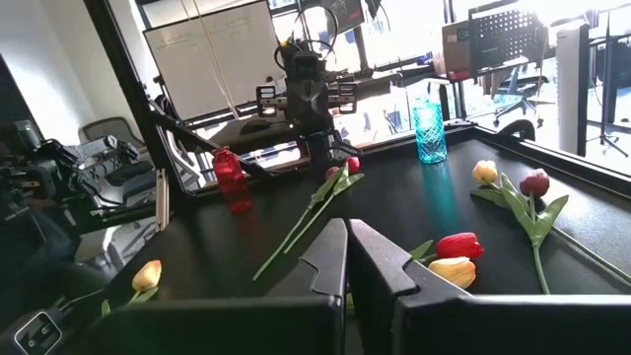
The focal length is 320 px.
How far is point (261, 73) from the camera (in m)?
3.013
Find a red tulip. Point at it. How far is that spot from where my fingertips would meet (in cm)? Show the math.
Where the fingertips would meet: pixel (352, 231), depth ≈ 10.9 cm
Red tulip: pixel (456, 246), depth ≈ 34.2 cm
Ahead = object depth − fingertip depth = 34.2 − 10.9 = 23.3 cm
Right of the fingertips ≈ 13.4 cm
Down from the fingertips ≈ 5.5 cm
Total distance = √(ahead² + right² + down²) = √(23.3² + 13.4² + 5.5²) = 27.4 cm
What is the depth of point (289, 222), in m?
0.561
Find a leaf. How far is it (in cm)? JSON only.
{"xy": [544, 223], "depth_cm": 35.6}
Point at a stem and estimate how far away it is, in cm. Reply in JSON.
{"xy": [535, 248], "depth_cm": 33.7}
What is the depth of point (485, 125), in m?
0.732
